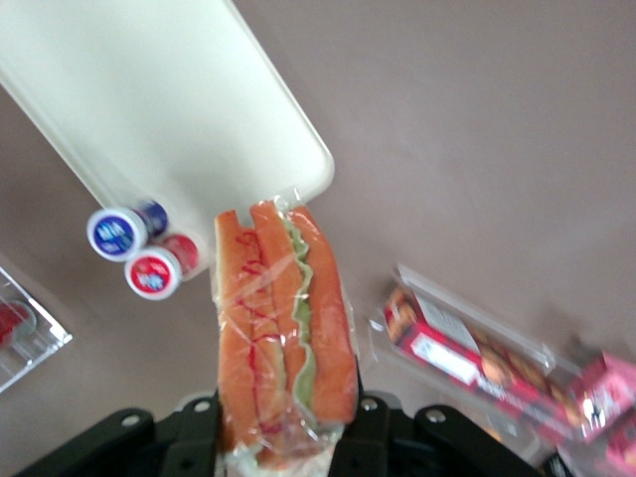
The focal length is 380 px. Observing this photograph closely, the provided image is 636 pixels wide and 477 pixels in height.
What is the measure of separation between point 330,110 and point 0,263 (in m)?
0.469

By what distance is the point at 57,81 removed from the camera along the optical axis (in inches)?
17.22

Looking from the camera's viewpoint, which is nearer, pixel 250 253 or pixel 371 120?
pixel 250 253

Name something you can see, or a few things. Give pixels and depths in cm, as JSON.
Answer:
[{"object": "tray", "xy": [149, 108], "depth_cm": 44.3}, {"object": "sandwich", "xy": [283, 333], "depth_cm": 13.1}]

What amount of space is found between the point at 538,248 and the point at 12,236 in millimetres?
671

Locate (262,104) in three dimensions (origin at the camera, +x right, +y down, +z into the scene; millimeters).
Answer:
(-69, -155, 440)

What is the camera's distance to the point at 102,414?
55.5 centimetres

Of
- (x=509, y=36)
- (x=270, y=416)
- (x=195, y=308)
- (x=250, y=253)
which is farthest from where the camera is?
(x=195, y=308)

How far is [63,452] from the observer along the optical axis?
0.295ft

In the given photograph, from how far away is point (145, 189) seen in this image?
466 millimetres

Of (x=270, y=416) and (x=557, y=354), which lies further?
(x=557, y=354)

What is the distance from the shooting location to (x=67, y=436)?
56.5cm

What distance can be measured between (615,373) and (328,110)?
0.459 metres

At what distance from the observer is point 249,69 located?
431 millimetres

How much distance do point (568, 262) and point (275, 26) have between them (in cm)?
45.7

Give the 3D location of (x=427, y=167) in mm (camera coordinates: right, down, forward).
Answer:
(126, -86, 458)

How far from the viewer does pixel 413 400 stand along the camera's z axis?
0.535 m

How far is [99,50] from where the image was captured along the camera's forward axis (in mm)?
428
